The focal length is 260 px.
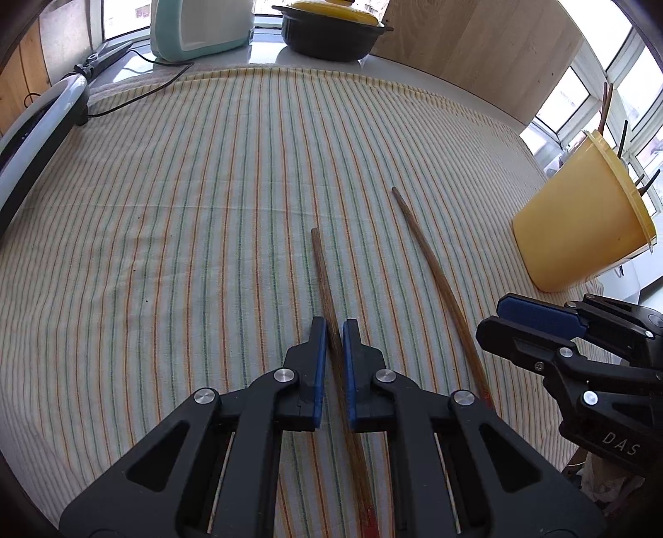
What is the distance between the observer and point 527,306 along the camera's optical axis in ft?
0.366

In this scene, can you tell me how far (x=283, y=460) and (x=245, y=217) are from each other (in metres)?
0.134

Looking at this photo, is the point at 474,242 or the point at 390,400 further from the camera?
the point at 474,242

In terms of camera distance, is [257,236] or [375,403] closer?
[375,403]

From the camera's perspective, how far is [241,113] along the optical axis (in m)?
0.186

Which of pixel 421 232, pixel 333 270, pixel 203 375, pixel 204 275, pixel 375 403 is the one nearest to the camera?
pixel 375 403

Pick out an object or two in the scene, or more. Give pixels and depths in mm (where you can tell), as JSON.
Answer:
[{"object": "yellow utensil tub", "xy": [580, 224]}, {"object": "striped cloth", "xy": [174, 215], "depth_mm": 131}]

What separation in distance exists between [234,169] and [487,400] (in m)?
0.232

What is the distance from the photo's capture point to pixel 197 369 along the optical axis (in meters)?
0.102

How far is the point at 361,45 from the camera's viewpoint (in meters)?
0.283

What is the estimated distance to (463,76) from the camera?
1.357 feet

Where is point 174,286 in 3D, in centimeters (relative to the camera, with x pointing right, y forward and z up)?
(-8.2, 11.6, -1.3)

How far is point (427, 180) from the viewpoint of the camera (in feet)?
0.674

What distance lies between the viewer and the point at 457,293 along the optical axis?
161mm

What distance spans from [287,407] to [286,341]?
53mm

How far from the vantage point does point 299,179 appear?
0.549 ft

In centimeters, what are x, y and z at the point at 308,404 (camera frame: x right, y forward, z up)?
(-0.7, 7.0, -4.4)

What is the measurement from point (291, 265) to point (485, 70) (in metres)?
0.642
